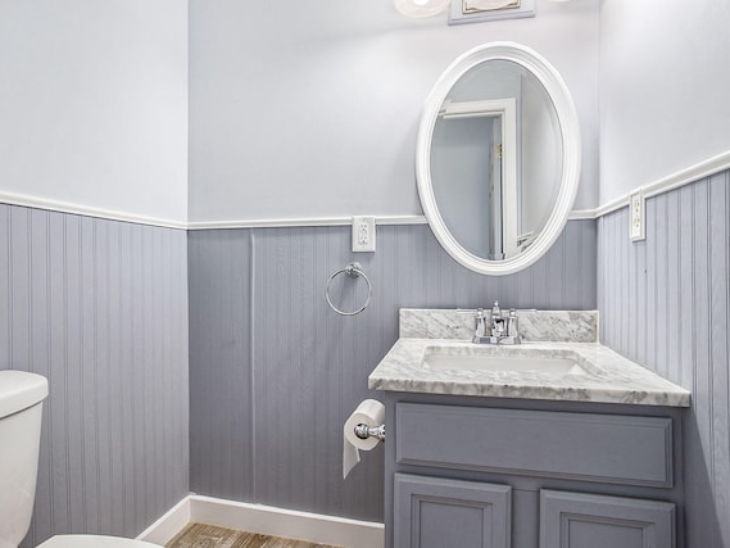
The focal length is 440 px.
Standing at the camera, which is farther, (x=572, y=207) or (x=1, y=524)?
(x=572, y=207)

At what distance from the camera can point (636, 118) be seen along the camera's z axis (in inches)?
46.6

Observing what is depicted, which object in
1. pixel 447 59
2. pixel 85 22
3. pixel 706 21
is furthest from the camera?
pixel 447 59

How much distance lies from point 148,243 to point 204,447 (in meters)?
0.85

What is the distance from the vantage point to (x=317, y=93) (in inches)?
65.9

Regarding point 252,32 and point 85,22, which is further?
point 252,32

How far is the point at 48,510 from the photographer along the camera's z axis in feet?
3.86

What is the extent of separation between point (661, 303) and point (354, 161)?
3.48 ft

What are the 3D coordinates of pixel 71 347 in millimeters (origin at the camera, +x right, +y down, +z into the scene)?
(-848, 211, 1261)

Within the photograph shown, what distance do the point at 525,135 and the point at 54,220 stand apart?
4.84 ft

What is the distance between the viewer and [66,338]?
4.09 ft

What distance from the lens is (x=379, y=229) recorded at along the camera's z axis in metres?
1.63

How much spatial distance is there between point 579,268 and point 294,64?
50.0 inches

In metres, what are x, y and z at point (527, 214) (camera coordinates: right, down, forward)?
(0.55, -0.20, 1.52)

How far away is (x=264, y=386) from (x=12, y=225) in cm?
98

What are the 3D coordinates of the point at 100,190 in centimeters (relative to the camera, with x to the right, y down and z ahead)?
(-82, -26, 136)

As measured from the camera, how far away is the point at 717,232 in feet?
2.68

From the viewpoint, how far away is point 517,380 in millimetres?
980

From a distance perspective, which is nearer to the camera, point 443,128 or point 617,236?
point 617,236

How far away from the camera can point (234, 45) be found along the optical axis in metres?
1.74

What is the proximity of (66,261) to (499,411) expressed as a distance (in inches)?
48.1

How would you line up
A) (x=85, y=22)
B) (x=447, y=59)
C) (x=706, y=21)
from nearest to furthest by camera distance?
1. (x=706, y=21)
2. (x=85, y=22)
3. (x=447, y=59)

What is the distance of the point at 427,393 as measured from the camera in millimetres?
994
